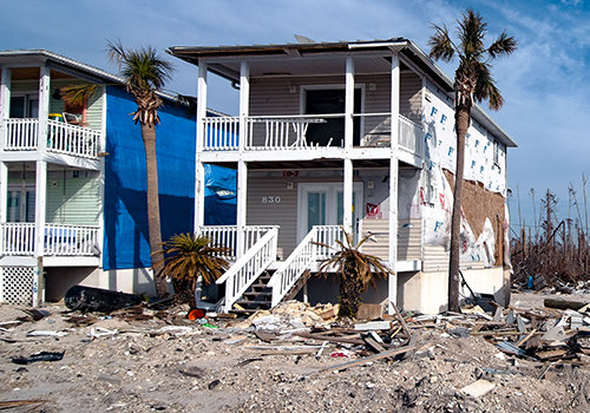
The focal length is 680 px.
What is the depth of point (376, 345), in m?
11.410
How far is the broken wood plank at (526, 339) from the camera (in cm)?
1223.4
